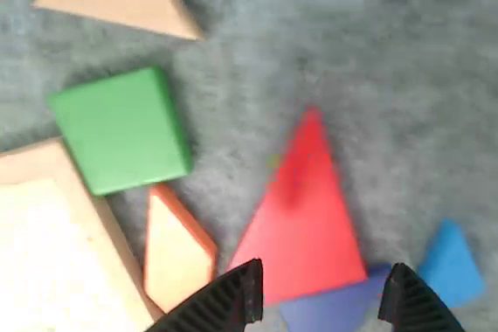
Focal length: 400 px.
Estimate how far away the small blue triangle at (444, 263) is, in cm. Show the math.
Actual span ≈ 2.9 cm
Edges: (432, 237), (465, 304)
Span in the image = √((465 - 432)² + (304 - 237)²) = 75 px
Distance = focal length × actual span / span in the image = 400 × 2.9 / 75 = 15.5 cm
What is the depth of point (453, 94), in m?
0.13
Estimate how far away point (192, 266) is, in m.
0.16
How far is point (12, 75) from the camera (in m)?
0.13
